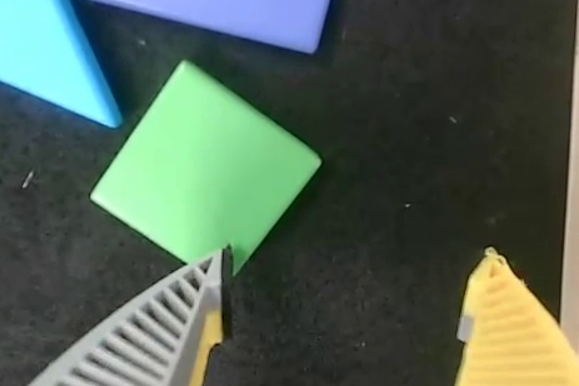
will need to grip the green square at (206,175), how wide is it
3.5 centimetres.
